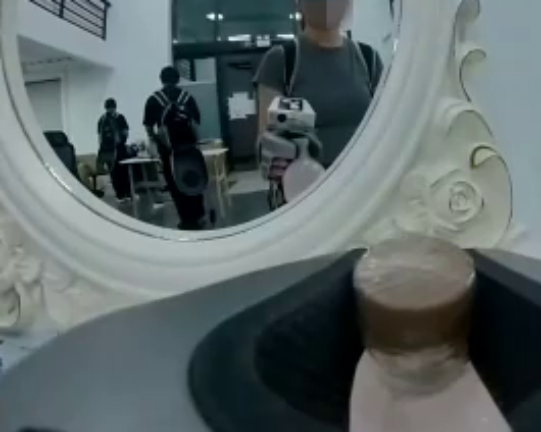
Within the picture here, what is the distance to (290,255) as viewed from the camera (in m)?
0.296

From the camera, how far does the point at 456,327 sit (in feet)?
0.271

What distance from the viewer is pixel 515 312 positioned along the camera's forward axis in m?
0.063

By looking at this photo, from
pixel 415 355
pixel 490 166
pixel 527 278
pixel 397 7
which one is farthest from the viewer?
pixel 490 166

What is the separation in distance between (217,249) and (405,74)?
0.238 metres

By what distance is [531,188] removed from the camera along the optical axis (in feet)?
1.043

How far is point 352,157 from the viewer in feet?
0.907

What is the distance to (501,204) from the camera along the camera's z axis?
28.8cm

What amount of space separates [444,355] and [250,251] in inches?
8.68

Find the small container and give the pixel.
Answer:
(417, 406)

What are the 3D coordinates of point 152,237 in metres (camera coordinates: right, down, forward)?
(-0.112, 0.023, 0.321)

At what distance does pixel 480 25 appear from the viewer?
0.843 feet

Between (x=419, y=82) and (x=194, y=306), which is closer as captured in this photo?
(x=194, y=306)

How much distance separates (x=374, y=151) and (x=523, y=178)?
23.6 cm

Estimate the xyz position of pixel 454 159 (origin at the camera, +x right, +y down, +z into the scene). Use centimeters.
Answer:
(18.7, -5.0, 28.0)

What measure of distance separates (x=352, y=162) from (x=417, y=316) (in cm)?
21.2

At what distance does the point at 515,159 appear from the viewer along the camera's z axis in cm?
30.7

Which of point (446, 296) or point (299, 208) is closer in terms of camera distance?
point (446, 296)
